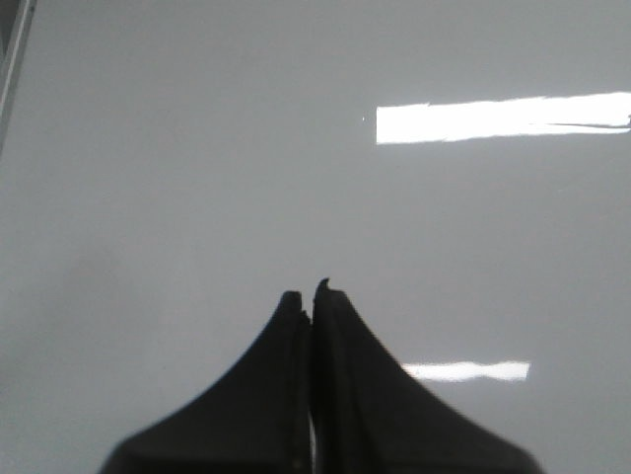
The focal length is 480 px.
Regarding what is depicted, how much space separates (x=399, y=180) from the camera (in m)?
0.483

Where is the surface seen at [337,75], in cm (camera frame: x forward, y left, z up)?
(52.9, -2.3, 15.2)

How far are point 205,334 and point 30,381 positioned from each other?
0.159 meters

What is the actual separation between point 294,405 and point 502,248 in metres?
0.422

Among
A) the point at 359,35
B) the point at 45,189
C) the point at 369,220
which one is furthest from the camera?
the point at 359,35

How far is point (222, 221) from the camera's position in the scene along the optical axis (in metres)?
0.481

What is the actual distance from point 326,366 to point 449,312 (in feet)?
1.204

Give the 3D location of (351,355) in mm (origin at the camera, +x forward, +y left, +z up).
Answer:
(88, -6, -25)

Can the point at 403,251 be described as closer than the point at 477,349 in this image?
No

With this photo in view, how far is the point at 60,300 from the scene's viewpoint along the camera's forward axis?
0.461 metres

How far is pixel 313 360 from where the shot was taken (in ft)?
0.364

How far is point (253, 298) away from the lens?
17.82 inches

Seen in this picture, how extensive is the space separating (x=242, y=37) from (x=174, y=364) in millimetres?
361

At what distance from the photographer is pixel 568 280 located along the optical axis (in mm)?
441

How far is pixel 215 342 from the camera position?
440 millimetres

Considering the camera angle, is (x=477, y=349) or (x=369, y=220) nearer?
(x=477, y=349)

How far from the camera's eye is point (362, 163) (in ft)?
1.612

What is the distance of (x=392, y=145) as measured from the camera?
19.49 inches

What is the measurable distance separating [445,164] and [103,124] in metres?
0.365

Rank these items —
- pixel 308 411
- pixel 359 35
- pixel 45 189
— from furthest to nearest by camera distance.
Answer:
pixel 359 35 → pixel 45 189 → pixel 308 411

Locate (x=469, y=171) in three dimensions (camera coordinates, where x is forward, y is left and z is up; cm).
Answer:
(48.0, -15.2, 4.3)

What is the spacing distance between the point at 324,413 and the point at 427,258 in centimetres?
37.6

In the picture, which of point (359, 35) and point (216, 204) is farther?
point (359, 35)
